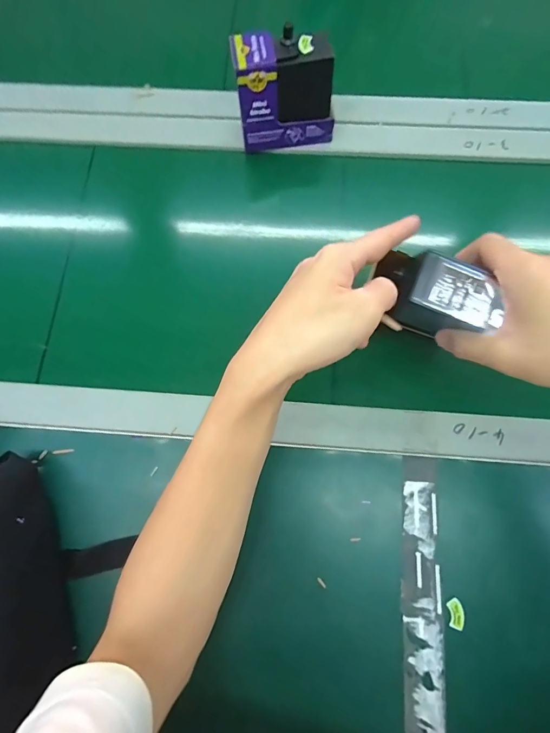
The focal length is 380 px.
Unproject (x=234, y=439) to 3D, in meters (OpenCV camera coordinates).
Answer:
(-0.026, 0.046, 0.245)

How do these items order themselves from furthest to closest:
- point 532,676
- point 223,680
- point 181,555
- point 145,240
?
point 145,240
point 532,676
point 223,680
point 181,555

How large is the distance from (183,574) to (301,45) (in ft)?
1.564

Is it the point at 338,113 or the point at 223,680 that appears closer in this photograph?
the point at 223,680

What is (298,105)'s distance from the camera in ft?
1.343

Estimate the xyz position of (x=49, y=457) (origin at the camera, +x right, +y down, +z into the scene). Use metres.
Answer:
(-0.219, 0.088, 0.373)

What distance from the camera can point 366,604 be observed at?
32.8 cm

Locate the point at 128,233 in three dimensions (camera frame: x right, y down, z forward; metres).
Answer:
(-0.449, -0.408, 1.180)

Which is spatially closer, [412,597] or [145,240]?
[412,597]

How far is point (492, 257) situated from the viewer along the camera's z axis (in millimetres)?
276

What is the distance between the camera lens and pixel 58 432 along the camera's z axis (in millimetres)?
376

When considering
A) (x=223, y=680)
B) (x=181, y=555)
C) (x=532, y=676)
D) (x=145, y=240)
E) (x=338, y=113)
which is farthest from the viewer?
(x=145, y=240)

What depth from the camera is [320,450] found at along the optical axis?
0.366 meters

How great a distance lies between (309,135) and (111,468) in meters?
0.419

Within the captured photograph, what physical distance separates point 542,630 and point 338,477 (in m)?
0.229

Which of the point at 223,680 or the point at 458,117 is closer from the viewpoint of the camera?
the point at 223,680

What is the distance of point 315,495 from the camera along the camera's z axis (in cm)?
35.9

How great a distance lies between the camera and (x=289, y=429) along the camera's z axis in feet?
1.214

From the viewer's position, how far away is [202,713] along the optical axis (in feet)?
0.978

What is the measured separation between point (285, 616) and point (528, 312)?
0.997ft

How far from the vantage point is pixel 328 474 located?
362 mm

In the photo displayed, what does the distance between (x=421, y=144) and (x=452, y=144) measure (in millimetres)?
36

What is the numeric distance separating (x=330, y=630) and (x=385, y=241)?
316 mm
